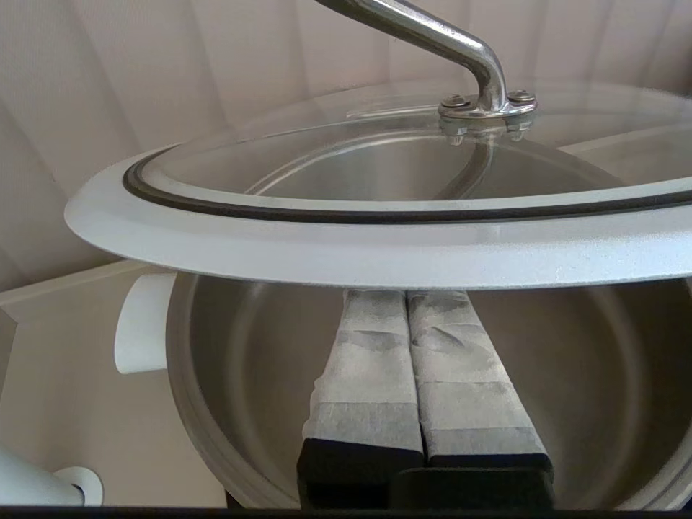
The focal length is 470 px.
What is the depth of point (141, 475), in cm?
32.8
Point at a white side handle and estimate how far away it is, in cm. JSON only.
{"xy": [143, 318], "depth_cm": 30.0}
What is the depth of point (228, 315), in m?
0.339
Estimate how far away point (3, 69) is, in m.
0.359
